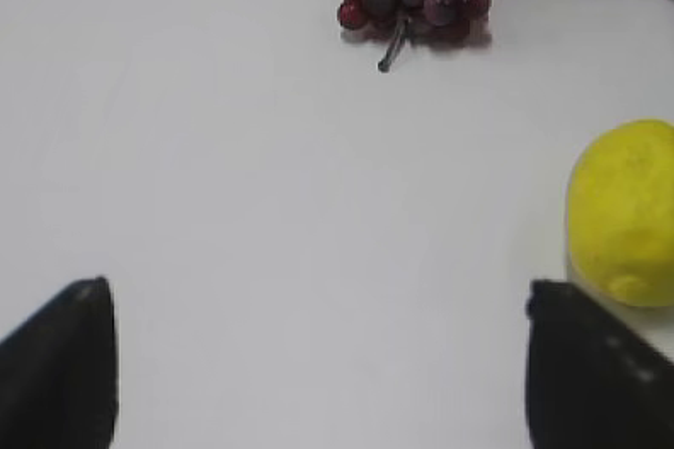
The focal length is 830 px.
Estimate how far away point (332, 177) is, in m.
0.386
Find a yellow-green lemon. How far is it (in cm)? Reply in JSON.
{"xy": [640, 210], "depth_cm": 30.4}
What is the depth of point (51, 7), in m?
0.471
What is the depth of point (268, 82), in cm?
42.5
